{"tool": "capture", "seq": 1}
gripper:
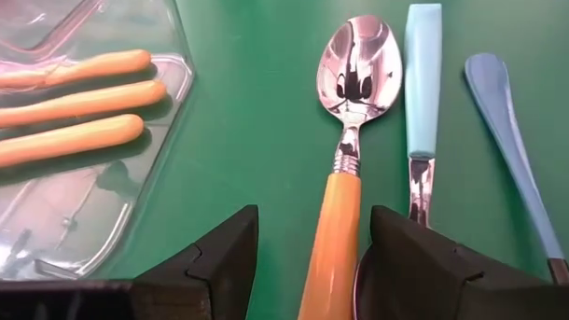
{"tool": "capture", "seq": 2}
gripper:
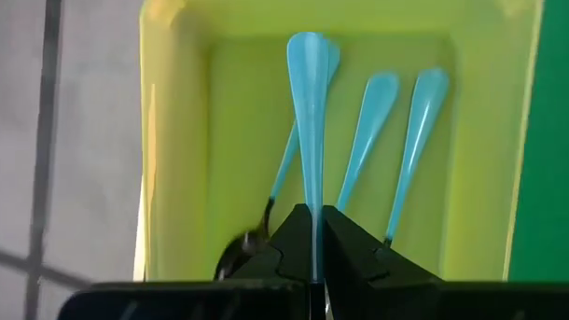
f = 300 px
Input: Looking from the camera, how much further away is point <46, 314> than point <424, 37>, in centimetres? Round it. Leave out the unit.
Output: 115
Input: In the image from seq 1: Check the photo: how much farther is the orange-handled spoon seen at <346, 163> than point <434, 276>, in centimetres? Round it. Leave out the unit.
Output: 5
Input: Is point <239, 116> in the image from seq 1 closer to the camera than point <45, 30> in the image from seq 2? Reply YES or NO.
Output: YES.
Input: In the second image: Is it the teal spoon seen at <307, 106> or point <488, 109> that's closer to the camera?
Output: teal spoon seen at <307, 106>
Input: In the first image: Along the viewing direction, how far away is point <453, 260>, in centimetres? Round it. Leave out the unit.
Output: 7
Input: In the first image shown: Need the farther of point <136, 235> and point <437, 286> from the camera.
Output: point <136, 235>
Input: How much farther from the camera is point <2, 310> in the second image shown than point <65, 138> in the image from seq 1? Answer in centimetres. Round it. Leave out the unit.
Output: 123
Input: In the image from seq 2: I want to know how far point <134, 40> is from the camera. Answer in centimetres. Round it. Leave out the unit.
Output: 114
